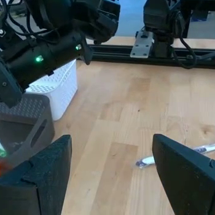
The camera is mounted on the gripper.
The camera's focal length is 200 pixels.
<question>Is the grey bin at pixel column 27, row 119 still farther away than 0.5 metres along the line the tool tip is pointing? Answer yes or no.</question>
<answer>no</answer>
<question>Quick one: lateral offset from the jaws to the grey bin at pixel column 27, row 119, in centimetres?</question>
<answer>15.3 centimetres to the left</answer>
